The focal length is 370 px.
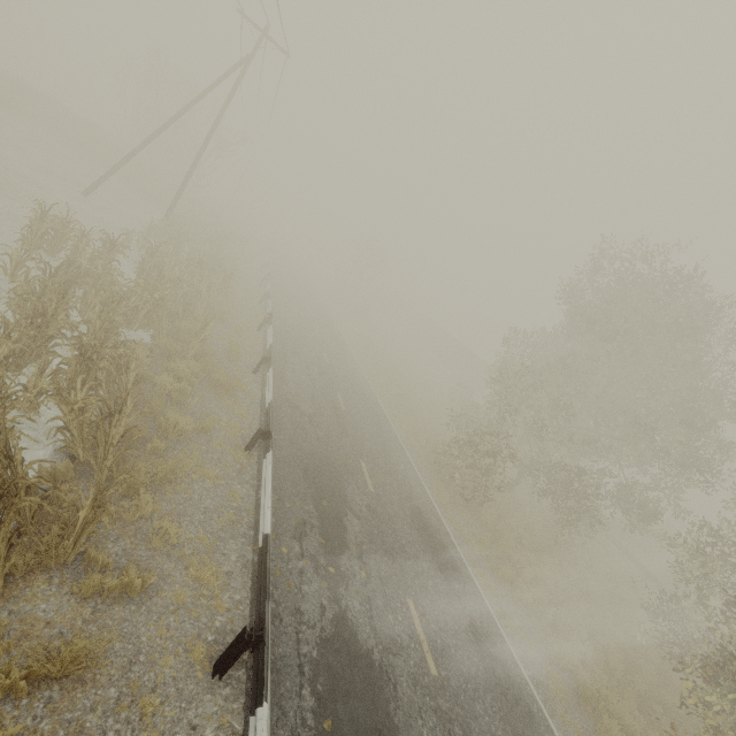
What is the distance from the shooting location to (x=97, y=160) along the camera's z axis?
29000 millimetres

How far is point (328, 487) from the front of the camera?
10344 mm

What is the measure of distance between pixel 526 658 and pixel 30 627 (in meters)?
11.1

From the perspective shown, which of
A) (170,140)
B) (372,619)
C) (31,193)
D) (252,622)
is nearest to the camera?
(252,622)

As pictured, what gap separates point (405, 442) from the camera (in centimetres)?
1866

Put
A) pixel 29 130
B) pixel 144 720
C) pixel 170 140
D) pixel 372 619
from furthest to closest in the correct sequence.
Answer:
pixel 170 140
pixel 29 130
pixel 372 619
pixel 144 720

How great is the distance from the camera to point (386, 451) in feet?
50.4

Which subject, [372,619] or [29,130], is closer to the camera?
[372,619]

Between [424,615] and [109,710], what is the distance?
622cm

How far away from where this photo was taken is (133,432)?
23.8ft

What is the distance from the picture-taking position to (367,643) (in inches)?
269

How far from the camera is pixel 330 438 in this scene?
1294cm

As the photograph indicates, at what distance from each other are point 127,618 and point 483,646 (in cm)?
792

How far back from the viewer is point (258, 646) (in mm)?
4988

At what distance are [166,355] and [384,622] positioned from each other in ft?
30.6

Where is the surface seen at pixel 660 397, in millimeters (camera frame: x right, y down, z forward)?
(13831, 1386, 17391)

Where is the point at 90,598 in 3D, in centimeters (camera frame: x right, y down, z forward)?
(-374, 311, 496)

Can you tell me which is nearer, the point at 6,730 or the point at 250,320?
the point at 6,730

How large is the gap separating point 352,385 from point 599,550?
20754mm

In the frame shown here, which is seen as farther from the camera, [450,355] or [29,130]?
[450,355]

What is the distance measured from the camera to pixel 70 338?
8.64m
